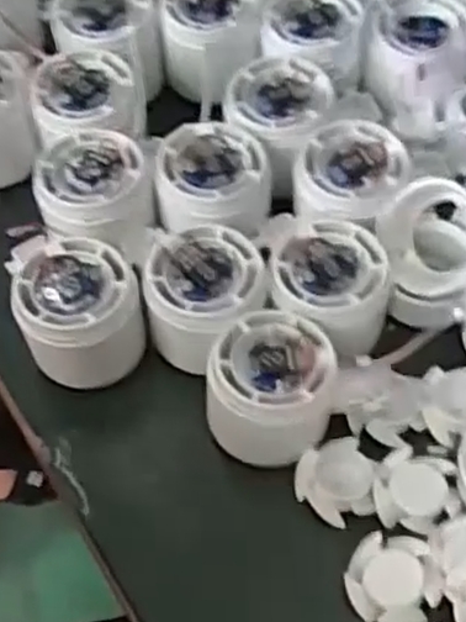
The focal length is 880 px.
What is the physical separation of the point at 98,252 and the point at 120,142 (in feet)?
0.221

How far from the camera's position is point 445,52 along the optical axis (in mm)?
511

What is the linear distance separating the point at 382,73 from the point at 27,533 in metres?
0.900

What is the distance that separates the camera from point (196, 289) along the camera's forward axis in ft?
1.393

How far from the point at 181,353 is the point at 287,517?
9.6cm

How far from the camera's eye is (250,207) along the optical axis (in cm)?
45.8

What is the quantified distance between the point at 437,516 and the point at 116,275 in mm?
188

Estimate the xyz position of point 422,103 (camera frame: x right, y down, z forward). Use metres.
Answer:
(0.107, -0.113, 0.530)

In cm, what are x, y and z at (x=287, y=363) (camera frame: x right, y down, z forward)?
(2.5, 2.4, 40.0)

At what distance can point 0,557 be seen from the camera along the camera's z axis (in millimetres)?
1217

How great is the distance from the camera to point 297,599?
0.407m

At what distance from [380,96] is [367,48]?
0.028 m

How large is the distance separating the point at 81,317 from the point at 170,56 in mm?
193

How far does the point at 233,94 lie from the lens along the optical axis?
492mm

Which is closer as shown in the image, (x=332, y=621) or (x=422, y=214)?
(x=332, y=621)

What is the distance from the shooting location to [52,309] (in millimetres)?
416

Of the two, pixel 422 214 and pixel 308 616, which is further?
pixel 422 214

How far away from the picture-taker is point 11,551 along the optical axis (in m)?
1.214

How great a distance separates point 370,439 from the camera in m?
0.420

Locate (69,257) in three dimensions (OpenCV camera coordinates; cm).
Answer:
(-7.8, -2.4, 43.7)
